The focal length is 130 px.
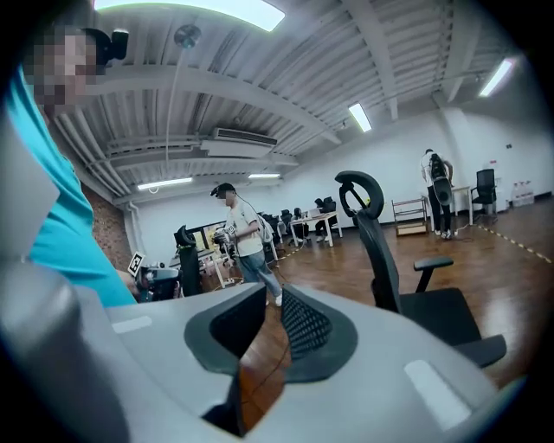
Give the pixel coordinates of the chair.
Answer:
[390, 278]

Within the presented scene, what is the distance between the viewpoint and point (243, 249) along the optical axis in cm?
144.5

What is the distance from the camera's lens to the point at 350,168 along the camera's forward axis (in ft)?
11.295
